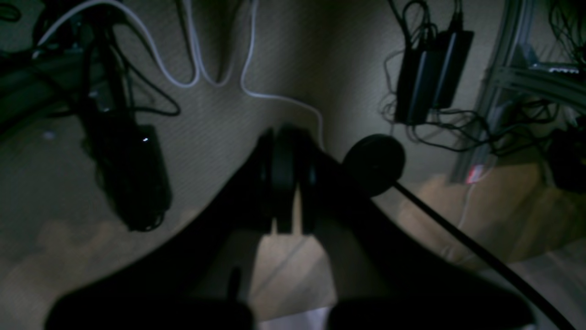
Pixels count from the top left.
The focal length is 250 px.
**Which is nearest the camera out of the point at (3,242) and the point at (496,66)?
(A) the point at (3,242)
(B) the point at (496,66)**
(A) the point at (3,242)

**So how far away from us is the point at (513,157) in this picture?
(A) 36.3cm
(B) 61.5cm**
(B) 61.5cm

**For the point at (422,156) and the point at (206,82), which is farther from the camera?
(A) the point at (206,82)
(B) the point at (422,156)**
(B) the point at (422,156)

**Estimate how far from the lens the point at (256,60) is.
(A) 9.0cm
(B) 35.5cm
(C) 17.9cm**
(B) 35.5cm

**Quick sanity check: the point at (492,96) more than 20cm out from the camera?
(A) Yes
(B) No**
(A) Yes

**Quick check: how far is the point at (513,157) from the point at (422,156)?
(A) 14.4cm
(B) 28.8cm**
(B) 28.8cm

